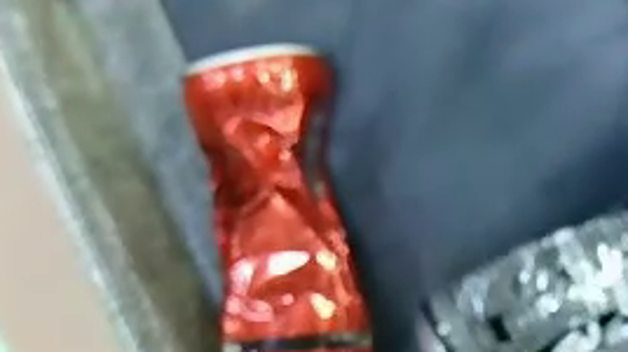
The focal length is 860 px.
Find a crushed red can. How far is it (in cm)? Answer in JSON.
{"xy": [280, 238], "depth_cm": 27.0}
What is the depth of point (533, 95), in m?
0.298
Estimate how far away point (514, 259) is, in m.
0.285
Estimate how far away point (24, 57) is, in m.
0.247
